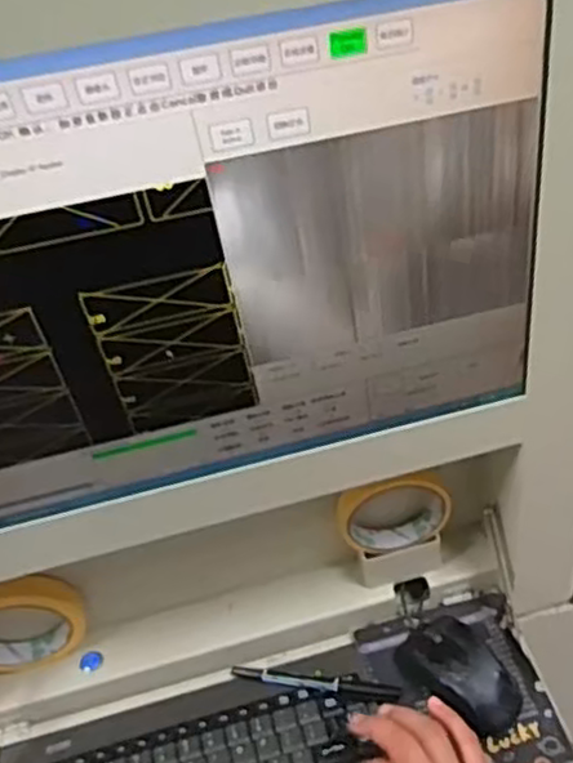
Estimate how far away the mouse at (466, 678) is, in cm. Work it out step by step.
Endpoints: (397, 645), (519, 717)
Actual span ~ 11.1 cm
Span in pixels = sqrt((519 - 397)**2 + (717 - 645)**2) = 142 px
Focal length ~ 850 px
Depth = focal length * actual span / span in pixels = 850 * 11.1 / 142 = 66.4 cm
